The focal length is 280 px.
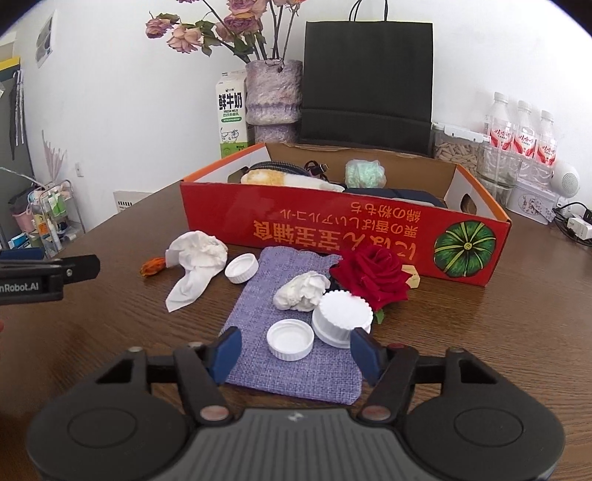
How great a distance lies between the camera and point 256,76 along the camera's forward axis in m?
0.47

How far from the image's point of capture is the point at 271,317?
0.20 metres

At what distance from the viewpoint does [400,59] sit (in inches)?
14.20

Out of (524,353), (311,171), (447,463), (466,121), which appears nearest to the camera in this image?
(447,463)

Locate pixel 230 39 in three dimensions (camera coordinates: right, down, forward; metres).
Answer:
(-0.152, -0.523, 0.454)

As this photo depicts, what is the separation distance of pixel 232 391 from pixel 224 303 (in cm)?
8.2

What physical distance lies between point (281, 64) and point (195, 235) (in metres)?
0.44

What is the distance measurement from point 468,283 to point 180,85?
0.90 meters

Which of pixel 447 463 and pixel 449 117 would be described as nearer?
pixel 447 463

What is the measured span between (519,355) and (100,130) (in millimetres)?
1469

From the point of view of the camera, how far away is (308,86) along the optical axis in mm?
460

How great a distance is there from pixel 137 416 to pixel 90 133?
58.12 inches

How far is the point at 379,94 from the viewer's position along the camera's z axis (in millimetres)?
419

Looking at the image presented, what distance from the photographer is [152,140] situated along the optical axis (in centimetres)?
81.5

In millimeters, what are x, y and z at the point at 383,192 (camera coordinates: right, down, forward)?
(112, -97, 335)

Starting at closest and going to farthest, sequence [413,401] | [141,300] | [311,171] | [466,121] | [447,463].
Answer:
[447,463], [413,401], [141,300], [311,171], [466,121]

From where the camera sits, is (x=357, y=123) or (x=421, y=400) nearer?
(x=421, y=400)

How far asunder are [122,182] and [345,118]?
1.02 meters

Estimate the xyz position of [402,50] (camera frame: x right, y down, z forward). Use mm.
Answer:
(189, -387, 348)

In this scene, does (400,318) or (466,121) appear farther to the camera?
(466,121)

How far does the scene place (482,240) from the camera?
0.20 metres

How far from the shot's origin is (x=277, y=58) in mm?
441

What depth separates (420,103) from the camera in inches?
15.35
